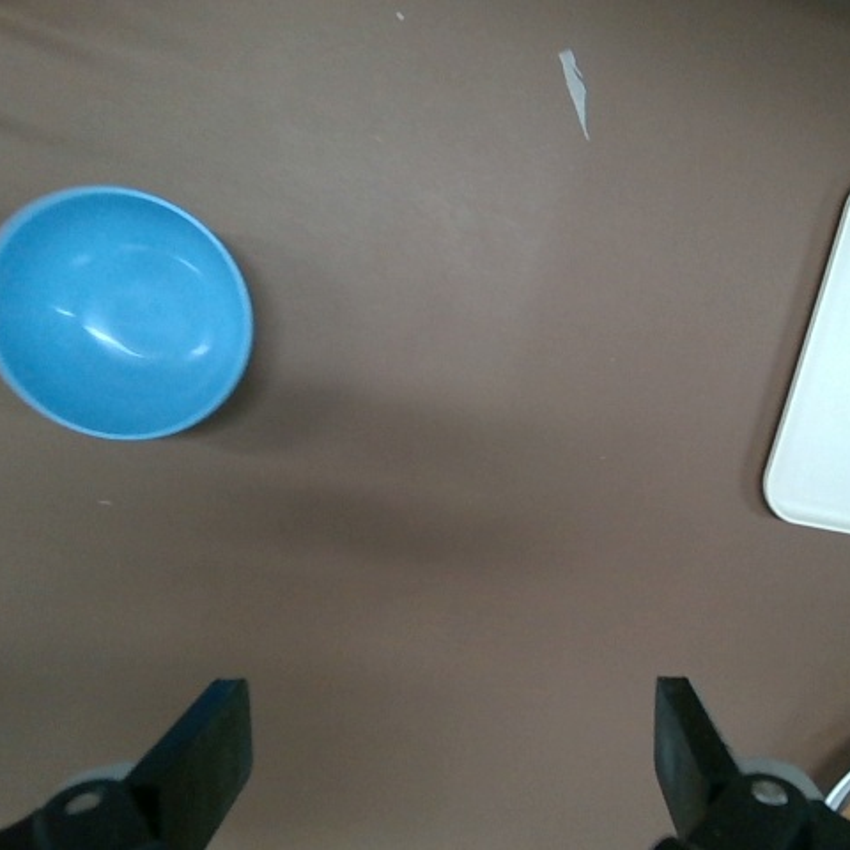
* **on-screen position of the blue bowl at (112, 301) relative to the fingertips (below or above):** above
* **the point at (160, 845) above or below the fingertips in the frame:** below
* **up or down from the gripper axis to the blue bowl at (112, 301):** up
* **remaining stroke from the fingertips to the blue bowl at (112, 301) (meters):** 0.24
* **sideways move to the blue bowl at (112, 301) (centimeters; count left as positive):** 21
